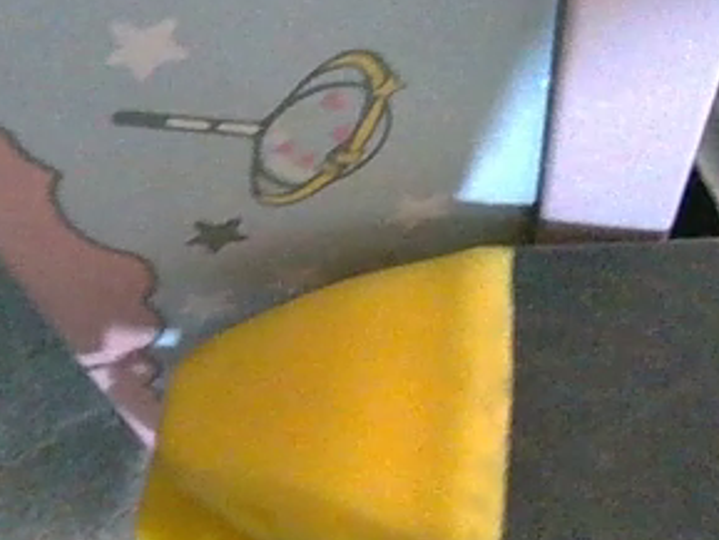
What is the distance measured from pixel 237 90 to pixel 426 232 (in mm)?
31

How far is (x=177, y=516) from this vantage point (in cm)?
11.4

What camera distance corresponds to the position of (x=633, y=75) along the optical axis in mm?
87

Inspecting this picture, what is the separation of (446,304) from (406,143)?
17 millimetres

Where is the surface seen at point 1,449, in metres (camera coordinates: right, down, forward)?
(-0.061, 0.030, 0.160)

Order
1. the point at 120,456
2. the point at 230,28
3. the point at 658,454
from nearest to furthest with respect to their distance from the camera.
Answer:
1. the point at 230,28
2. the point at 658,454
3. the point at 120,456

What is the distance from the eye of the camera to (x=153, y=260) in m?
0.09

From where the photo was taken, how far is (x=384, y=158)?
0.09 metres

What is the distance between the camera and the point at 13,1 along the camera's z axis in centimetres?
6.5

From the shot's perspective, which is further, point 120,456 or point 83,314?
point 120,456

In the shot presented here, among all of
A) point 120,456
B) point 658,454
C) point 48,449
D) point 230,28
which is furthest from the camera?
point 120,456

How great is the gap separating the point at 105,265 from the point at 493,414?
0.04 meters

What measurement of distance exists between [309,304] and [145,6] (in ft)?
0.13

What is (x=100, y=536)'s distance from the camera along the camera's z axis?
181 mm

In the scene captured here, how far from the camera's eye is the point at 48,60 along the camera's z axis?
0.07m

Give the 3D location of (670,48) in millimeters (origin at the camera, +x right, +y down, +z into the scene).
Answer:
(25, -18, 84)

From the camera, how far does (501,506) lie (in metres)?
0.09

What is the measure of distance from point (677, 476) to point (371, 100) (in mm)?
45

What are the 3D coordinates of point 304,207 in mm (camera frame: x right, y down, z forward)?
(-5, -6, 93)

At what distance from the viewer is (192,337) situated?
0.343ft

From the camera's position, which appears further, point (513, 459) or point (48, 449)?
point (48, 449)
